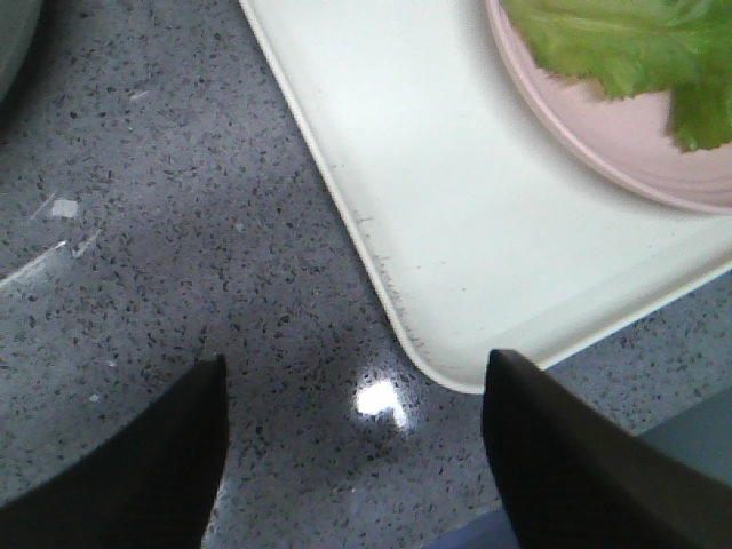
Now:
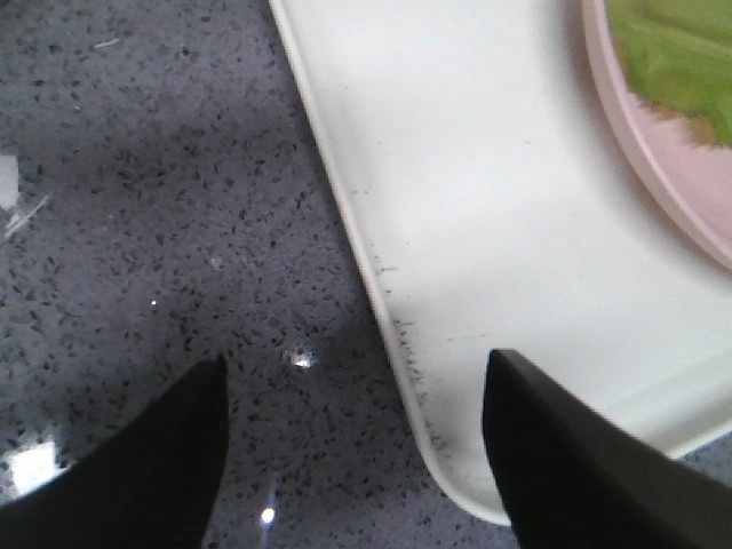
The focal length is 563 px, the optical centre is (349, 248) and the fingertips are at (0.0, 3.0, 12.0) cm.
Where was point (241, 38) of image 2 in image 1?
[241, 67]
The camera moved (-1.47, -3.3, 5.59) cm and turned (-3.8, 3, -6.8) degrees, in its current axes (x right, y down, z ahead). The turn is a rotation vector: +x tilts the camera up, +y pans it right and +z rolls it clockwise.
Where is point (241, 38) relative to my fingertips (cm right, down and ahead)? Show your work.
Match in image 1: (241, 67)
Lens distortion: small
Corrected for the turn = (241, 67) rotated by (3.8, -3, 6.8) degrees = (232, 9)
Shift in y = 9 - 38 = -29 px
Pixels from centre = 9 - 248 = -239 px
Depth = (focal length * move down - pixels from centre * move ahead) / shift = (563 * (-3.3) - (-239) * 5.59) / (-29) = (-1857.9 - (-1336.01)) / (-29) = -521.89 / (-29) = 18.0 cm
Right of the camera = (x - centre x) * depth / focal length = (241 - 349) * 18.0 / 563 = -3.5 cm
Down from the camera = (y - centre y) * depth / focal length = (38 - 248) * 18.0 / 563 = -6.7 cm
Offset = (right, down, depth) - fingertips = (-3.5, -6.7, 18.0) - (0.0, 3.0, 12.0) = (-3.5, -9.7, 6.0) cm
If I closed now, would that point be between the fingertips? no
